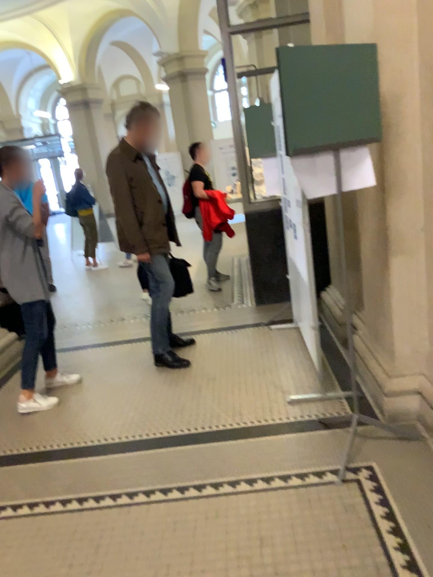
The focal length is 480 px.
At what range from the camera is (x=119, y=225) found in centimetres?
348

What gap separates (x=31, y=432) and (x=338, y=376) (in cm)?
194

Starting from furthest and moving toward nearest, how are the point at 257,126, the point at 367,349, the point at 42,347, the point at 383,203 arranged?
the point at 257,126, the point at 42,347, the point at 367,349, the point at 383,203

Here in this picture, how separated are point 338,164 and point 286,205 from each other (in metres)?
0.57

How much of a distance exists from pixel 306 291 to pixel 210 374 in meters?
0.91

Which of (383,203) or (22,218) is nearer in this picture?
(383,203)

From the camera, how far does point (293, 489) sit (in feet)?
6.93

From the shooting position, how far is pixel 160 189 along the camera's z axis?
3.62m

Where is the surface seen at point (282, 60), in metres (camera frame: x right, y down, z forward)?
(0.25, -0.88, 1.86)

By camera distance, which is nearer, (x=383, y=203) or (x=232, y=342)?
(x=383, y=203)

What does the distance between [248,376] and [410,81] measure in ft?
6.63

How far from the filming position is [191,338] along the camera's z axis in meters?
4.17

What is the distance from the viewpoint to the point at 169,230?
12.4ft

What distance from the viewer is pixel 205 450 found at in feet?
8.18

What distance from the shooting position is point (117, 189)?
11.3 feet

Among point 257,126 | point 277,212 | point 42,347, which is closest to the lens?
point 42,347

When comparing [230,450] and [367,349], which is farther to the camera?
[367,349]

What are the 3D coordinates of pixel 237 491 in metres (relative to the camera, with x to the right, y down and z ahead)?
(0.09, 0.92, 2.14)

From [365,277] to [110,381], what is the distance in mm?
1949

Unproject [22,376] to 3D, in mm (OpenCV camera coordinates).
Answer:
(-1300, 598, 3186)

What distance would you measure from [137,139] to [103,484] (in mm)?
2308

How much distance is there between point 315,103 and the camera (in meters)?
1.92

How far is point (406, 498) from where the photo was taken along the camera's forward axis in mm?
1955
